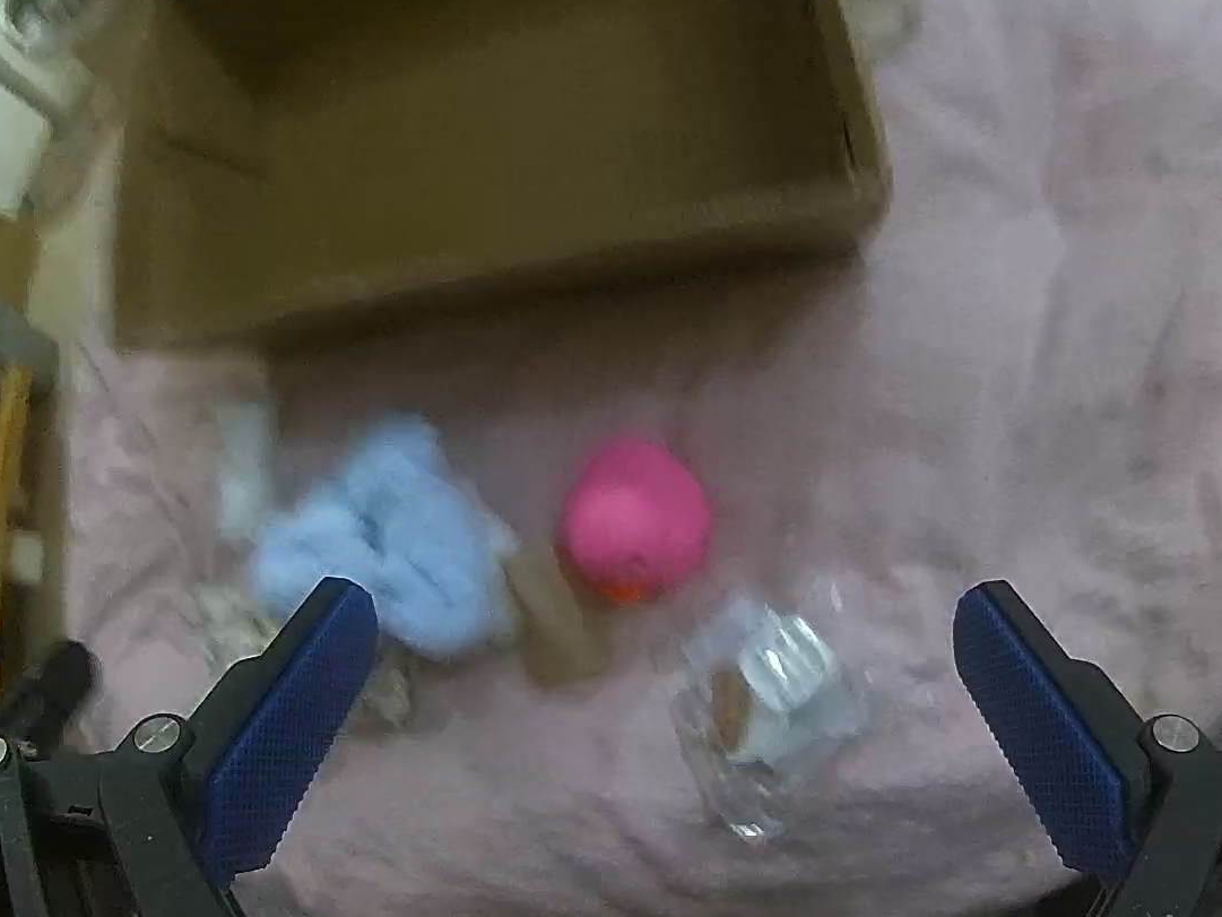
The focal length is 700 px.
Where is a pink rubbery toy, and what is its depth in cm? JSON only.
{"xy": [632, 516], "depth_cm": 18.7}
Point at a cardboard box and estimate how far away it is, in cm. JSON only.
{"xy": [538, 41], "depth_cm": 27.8}
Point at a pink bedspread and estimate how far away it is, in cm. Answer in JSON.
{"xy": [1204, 337], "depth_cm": 18.0}
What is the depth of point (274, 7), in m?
0.275
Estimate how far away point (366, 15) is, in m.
0.297
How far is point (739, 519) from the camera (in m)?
0.210
